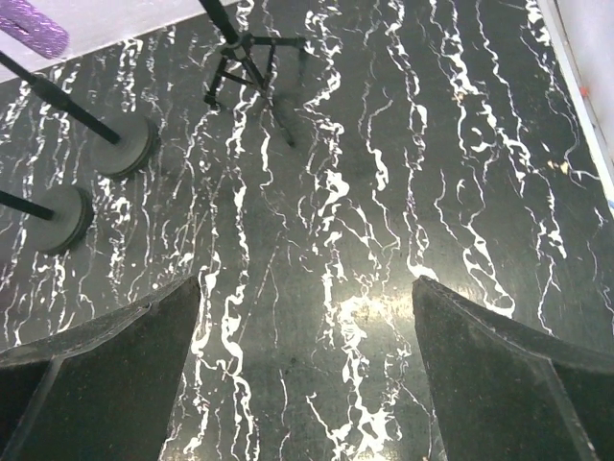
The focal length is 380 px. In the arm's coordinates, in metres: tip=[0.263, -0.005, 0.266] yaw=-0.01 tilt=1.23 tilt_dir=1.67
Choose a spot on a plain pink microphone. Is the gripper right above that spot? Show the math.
Plain pink microphone: at (24, 23)
Where the gripper would land: (382, 337)
Error right in the image: about -0.307 m
Error up in the image: about 0.290 m
Image right, in the arm's axes = (cos(yaw), sin(yaw)) = (cos(-0.01), sin(-0.01)) = (1.000, -0.010)
Image up, in the arm's axes = (-sin(yaw), cos(yaw)) = (0.010, 1.000)
Move = error right * image right + error up * image up = -0.307 * (1.000, -0.010) + 0.290 * (0.010, 1.000) = (-0.304, 0.293) m
Target = tip + move = (0.263, -0.005) + (-0.304, 0.293) = (-0.041, 0.288) m
Distance to move = sqrt((-0.304)^2 + 0.293^2) = 0.422 m
Lined up (within 0.02 m)? 0.422 >= 0.02, so no
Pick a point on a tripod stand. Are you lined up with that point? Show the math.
Tripod stand: at (237, 50)
Where the gripper would land: (382, 337)
Error right in the image: about -0.130 m
Error up in the image: about 0.309 m
Image right, in the arm's axes = (cos(yaw), sin(yaw)) = (cos(-0.01), sin(-0.01)) = (1.000, -0.010)
Image up, in the arm's axes = (-sin(yaw), cos(yaw)) = (0.010, 1.000)
Move = error right * image right + error up * image up = -0.130 * (1.000, -0.010) + 0.309 * (0.010, 1.000) = (-0.127, 0.310) m
Target = tip + move = (0.263, -0.005) + (-0.127, 0.310) = (0.136, 0.305) m
Distance to move = sqrt((-0.127)^2 + 0.310^2) = 0.335 m
Lined up (within 0.02 m)? 0.335 >= 0.02, so no
